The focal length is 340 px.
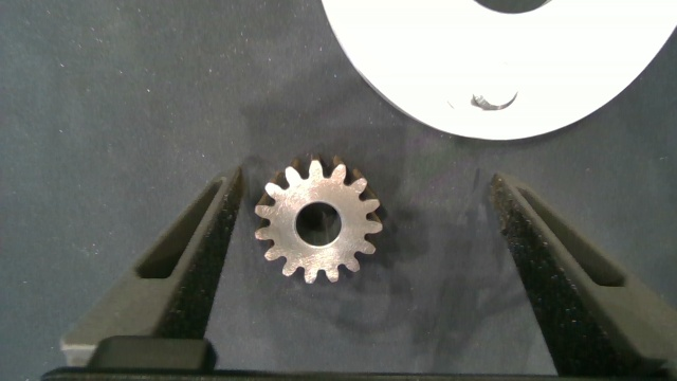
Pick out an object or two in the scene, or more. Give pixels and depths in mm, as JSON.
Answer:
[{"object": "loose gear", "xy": [316, 220], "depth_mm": 135}]

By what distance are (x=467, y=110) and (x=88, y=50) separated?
0.138 m

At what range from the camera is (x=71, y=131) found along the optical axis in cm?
12.4

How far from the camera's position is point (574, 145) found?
140 millimetres

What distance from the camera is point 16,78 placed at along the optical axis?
12.0 cm

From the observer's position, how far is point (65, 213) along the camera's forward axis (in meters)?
0.130

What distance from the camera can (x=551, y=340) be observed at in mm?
89

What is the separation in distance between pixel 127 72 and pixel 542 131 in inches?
6.16

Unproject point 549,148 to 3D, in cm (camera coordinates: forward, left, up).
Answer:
(14.0, -8.6, 1.7)

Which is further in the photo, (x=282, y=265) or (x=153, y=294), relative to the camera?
(x=282, y=265)

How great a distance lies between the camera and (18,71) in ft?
0.391

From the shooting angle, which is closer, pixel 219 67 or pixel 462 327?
pixel 219 67

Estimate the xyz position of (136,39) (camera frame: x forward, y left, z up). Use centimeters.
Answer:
(12.0, 7.1, 5.3)

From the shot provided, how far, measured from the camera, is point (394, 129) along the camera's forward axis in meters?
0.133

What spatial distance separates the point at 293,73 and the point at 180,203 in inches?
2.60

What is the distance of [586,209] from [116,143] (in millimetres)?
192

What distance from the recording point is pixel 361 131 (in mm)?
132
